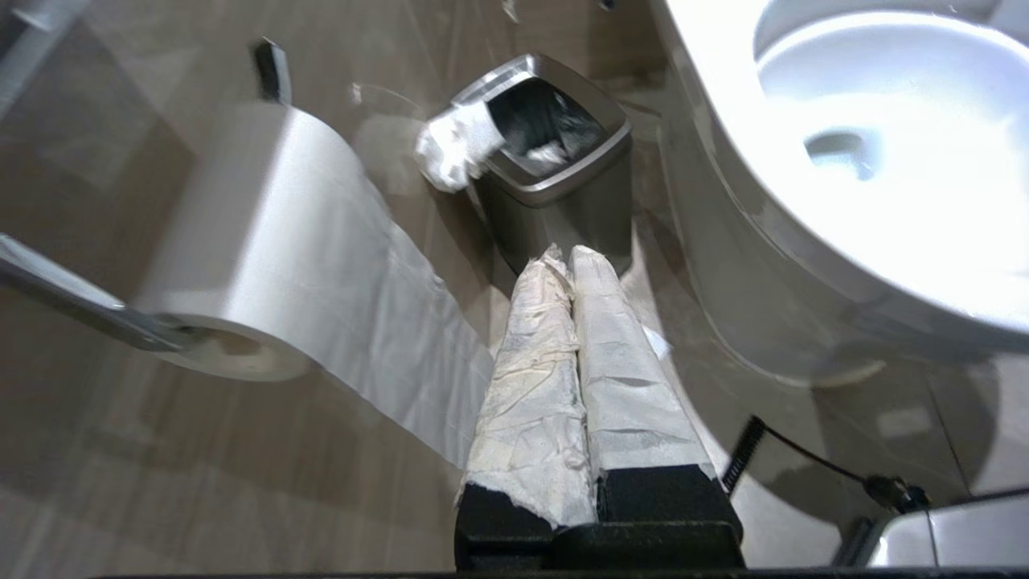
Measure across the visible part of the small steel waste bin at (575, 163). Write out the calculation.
Actual size ≈ 20.4 cm
Edges: (476, 190), (630, 149)
Apparent size = √((630 - 476)² + (190 - 149)²) = 159 px
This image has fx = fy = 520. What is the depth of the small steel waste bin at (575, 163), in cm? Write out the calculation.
Depth = focal length · actual size / apparent size = 520 · 20.4 / 159 = 66.7 cm
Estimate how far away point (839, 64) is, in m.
0.59
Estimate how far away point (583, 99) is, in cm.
68.5
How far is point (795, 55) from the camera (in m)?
0.57
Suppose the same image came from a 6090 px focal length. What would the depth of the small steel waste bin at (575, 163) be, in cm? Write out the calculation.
Depth = focal length · actual size / apparent size = 6090 · 20.4 / 159 = 781.4 cm
